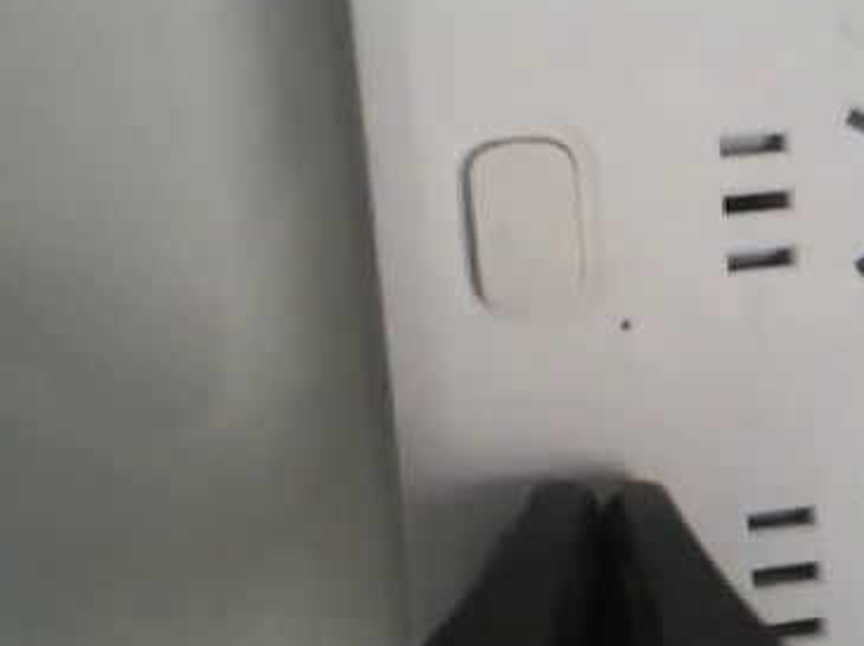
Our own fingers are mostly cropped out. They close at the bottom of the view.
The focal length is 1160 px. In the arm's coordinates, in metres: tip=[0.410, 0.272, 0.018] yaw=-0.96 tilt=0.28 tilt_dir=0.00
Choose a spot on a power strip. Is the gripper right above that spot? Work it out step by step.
Power strip: pixel (678, 46)
Going straight down, the gripper lands at: (553, 528)
Error right in the image ≈ 0.009 m
Error up in the image ≈ 0.060 m
Image right, in the arm's axes = (cos(yaw), sin(yaw)) = (cos(-0.96), sin(-0.96)) = (0.574, -0.819)
Image up, in the arm's axes = (-sin(yaw), cos(yaw)) = (0.819, 0.574)
Move = error right × image right + error up × image up = 0.009 × (0.574, -0.819) + 0.060 × (0.819, 0.574) = (0.054, 0.027) m
Target = tip + move = (0.410, 0.272) + (0.054, 0.027) = (0.464, 0.299) m
Length of the move = √(0.054² + 0.027²) = 0.060 m
Lined up (within 0.02 m)? 0.060 ≥ 0.02, so no
